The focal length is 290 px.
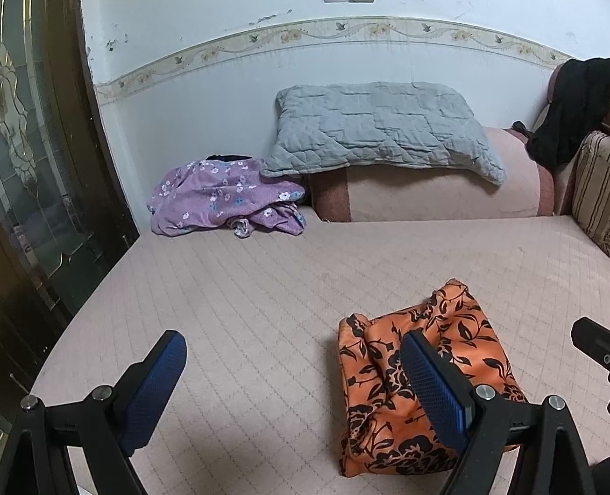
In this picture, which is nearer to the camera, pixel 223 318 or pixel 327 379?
pixel 327 379

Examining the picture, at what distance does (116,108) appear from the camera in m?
0.950

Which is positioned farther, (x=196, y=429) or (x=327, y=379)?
(x=327, y=379)

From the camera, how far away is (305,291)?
21.22 inches

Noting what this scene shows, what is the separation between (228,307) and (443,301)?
379 millimetres

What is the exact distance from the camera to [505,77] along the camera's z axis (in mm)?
744

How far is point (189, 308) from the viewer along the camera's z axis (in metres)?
0.515

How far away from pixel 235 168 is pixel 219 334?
1.930ft

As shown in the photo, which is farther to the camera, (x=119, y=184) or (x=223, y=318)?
(x=119, y=184)

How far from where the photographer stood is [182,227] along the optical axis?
0.742 m

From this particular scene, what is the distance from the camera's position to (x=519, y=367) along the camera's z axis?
324 millimetres

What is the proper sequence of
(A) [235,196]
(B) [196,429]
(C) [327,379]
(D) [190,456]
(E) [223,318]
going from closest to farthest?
1. (D) [190,456]
2. (B) [196,429]
3. (C) [327,379]
4. (E) [223,318]
5. (A) [235,196]

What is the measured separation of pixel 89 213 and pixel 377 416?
1.177 meters

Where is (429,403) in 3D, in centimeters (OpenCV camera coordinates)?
(4.4, 5.4, 8.3)

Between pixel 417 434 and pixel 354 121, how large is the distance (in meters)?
0.669

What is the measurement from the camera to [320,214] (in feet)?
2.674

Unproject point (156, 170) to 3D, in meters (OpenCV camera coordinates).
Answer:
(-0.650, -0.346, 1.111)

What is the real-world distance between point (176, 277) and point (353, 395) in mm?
483

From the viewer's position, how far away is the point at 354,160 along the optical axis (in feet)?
2.210

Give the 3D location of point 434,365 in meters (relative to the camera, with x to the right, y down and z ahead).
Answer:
(0.046, 0.041, 0.087)

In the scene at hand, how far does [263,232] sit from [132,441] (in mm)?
683

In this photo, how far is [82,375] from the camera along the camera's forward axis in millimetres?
365

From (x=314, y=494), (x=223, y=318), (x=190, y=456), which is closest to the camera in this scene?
(x=314, y=494)
